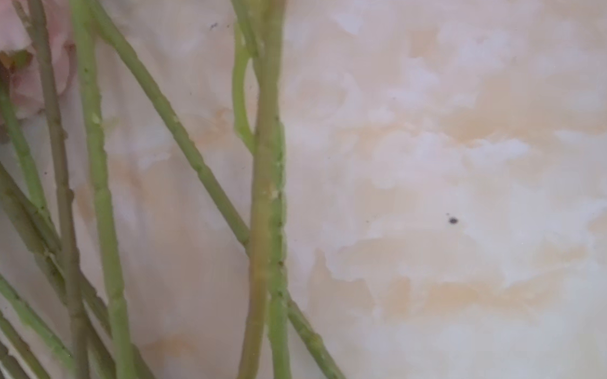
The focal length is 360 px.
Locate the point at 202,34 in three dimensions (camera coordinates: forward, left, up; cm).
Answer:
(13.2, 3.7, 5.2)

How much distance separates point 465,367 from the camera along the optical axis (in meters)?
0.120

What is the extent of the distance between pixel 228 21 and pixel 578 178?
12.2cm

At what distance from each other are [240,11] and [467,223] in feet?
0.333

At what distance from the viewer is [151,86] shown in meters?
0.128

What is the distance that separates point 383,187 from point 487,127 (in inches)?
1.43

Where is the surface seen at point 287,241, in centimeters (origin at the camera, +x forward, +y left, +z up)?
(12.3, 0.6, -1.7)

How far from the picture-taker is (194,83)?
0.423ft

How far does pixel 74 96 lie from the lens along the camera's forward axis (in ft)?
0.412

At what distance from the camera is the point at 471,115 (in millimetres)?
131

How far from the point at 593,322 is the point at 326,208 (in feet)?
0.277

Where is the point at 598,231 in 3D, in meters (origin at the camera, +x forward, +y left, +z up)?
(0.128, -0.087, -0.013)

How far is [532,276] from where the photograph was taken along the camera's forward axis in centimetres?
12.5

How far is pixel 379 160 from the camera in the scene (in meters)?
0.128

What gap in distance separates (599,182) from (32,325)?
192 mm

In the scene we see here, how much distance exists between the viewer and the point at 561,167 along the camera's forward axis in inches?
5.11

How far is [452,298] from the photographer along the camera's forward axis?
0.403ft

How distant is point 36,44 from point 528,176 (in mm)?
159
